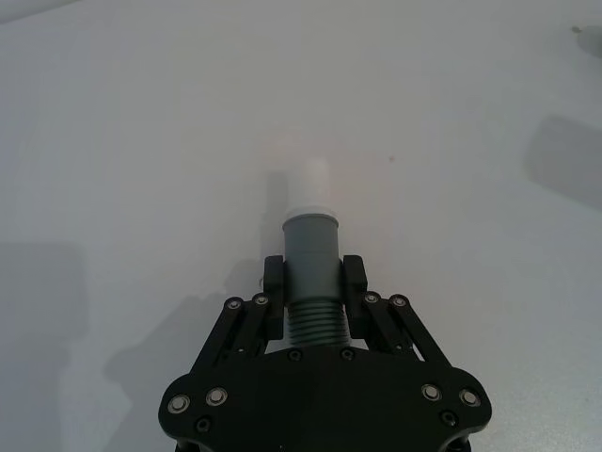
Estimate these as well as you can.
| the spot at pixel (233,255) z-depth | 18.8 centimetres |
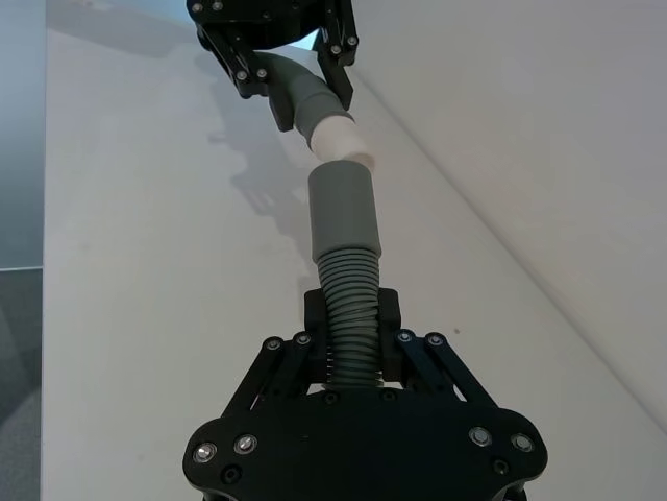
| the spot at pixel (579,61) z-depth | 37.3 centimetres |
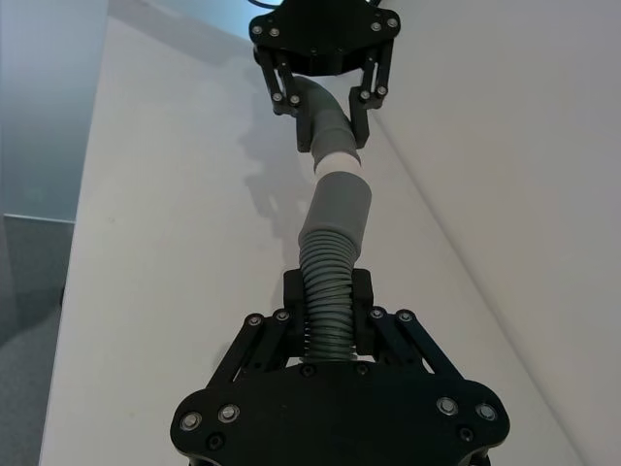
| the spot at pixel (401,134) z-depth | 65.9 centimetres |
